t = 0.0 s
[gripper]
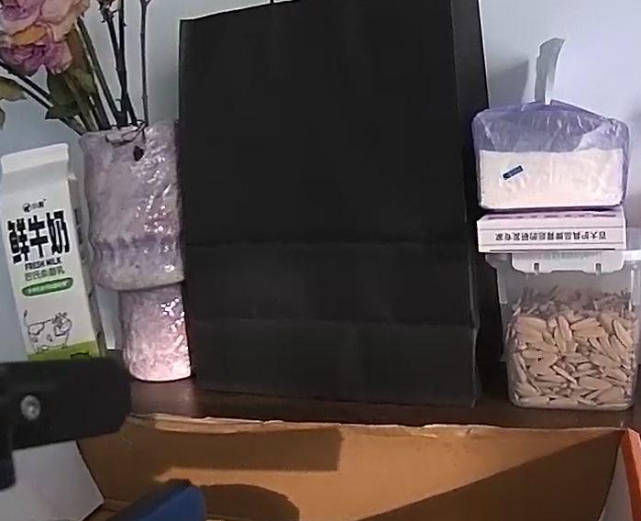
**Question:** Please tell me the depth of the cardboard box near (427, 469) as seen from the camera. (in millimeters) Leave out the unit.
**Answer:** 316

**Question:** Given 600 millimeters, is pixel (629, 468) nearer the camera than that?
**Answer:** Yes

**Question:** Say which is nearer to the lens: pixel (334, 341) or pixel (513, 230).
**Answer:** pixel (513, 230)

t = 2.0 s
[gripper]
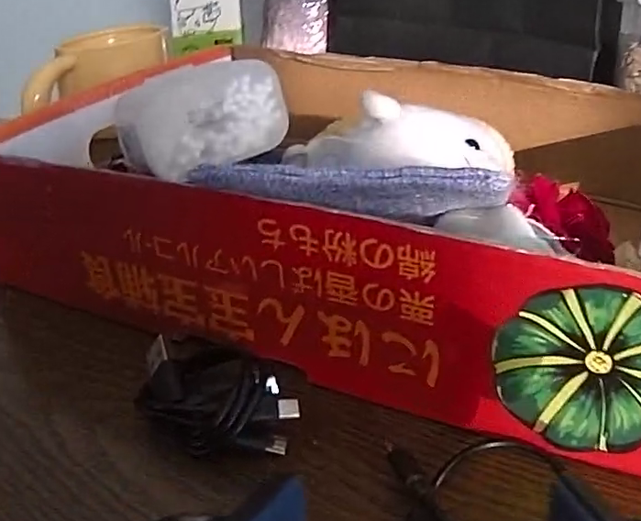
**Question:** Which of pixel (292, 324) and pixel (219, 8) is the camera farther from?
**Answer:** pixel (219, 8)

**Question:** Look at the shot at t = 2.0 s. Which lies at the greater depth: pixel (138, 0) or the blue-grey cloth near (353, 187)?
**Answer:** pixel (138, 0)

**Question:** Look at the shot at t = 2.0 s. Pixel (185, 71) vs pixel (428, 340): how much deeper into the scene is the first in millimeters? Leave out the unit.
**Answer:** 110

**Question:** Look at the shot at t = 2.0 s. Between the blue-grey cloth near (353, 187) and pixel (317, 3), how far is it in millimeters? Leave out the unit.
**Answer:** 521

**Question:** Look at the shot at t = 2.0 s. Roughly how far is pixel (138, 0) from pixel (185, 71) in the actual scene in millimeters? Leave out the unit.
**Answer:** 710

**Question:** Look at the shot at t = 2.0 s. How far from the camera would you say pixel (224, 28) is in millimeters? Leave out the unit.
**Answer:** 670

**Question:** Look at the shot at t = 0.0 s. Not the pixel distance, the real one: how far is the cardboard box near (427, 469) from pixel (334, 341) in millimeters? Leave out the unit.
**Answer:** 234

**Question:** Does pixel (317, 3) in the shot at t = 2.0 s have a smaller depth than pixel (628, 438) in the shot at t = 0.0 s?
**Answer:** No

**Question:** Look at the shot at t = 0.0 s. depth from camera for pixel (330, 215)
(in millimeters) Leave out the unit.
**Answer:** 529

